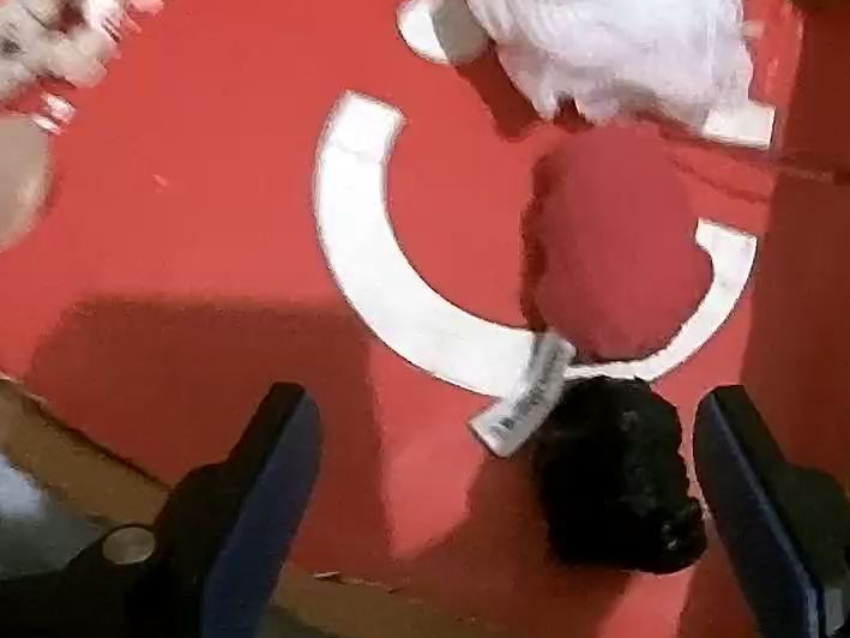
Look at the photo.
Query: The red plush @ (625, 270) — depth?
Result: about 18.0cm
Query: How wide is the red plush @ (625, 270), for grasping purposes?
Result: about 4.3cm
